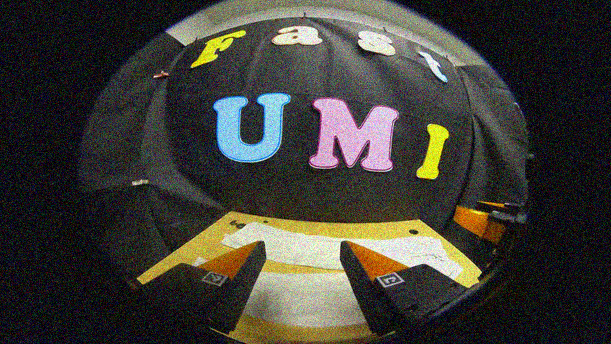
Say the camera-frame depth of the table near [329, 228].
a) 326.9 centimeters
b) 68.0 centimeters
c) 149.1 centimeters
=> b
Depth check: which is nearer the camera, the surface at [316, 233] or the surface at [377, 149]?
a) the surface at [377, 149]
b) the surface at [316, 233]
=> a
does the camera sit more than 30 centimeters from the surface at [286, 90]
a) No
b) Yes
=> b
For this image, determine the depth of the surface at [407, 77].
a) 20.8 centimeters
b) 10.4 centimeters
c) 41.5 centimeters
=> c
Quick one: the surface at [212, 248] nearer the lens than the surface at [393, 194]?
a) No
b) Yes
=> b
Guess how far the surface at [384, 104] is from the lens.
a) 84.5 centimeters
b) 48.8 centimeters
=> b
